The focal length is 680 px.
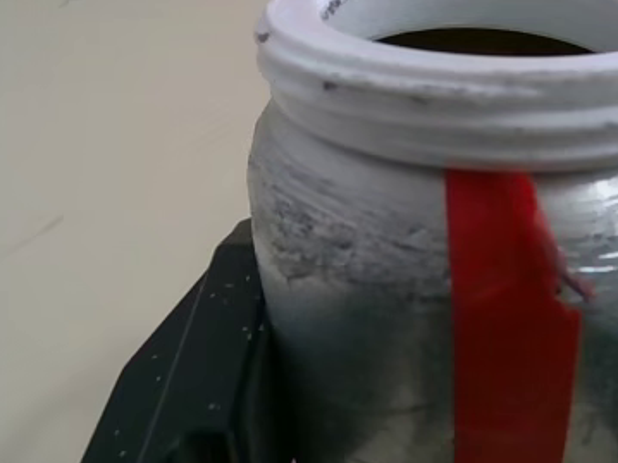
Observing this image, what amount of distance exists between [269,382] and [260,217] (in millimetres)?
17

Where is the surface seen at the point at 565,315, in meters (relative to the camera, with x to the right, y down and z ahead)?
(0.021, 0.007, 0.054)

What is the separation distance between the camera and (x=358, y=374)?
6.2cm

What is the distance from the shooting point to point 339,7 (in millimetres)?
68

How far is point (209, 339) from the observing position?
6.9cm

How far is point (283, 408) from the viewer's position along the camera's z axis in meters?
0.076

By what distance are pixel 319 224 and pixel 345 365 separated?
0.013 metres

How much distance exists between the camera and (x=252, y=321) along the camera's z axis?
0.232 feet

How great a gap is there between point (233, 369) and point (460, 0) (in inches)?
1.79

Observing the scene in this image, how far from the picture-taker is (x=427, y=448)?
62 millimetres

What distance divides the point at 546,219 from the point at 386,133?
0.015 meters

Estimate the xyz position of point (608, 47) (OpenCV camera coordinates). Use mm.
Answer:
(31, -19, 67)

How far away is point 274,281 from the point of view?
0.218ft

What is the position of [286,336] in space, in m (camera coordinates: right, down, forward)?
(-0.002, 0.010, 0.068)

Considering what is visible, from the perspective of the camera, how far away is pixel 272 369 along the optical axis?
0.072 m

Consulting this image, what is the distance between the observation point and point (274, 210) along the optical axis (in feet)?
0.208

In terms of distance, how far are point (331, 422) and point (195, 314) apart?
1.8 cm

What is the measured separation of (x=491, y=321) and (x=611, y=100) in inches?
0.81
